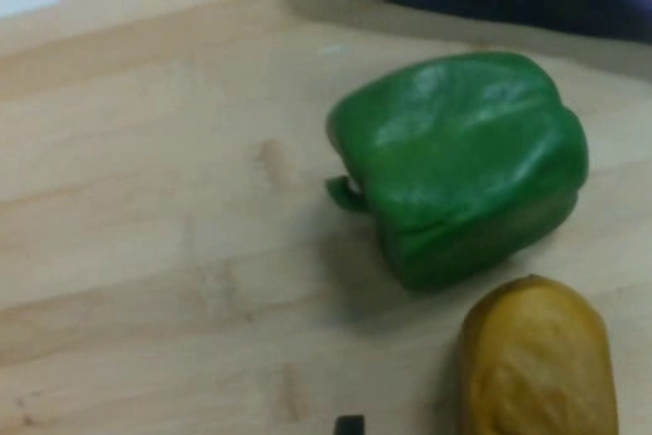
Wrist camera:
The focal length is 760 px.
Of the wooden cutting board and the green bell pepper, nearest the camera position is the green bell pepper.
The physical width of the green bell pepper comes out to 0.075 m.
